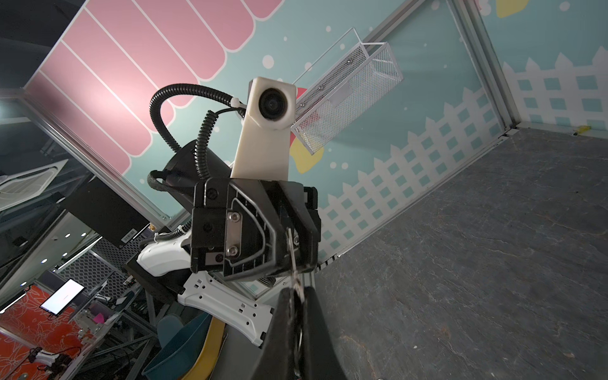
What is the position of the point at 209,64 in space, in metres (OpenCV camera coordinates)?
(-0.242, -0.298, 0.574)

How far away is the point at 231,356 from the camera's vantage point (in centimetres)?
69.1

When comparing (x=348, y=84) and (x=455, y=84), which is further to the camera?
(x=455, y=84)

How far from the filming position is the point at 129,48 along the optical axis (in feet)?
1.830

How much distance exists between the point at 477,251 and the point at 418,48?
48.6 centimetres

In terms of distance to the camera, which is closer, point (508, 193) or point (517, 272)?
point (517, 272)

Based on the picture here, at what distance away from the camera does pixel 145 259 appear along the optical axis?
380 mm

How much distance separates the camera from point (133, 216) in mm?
794

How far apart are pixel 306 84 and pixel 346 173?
0.280 m

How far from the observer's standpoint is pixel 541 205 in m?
0.407

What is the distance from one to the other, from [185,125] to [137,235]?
48.0 centimetres

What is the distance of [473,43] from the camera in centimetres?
54.8

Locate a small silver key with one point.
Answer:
(291, 256)

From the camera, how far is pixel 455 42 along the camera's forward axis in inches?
22.22

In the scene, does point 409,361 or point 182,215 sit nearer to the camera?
point 409,361

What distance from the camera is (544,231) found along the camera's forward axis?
37.6cm

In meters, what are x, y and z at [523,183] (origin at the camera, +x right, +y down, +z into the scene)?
(0.486, 0.003, 0.459)

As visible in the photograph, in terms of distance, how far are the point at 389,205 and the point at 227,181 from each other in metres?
0.675
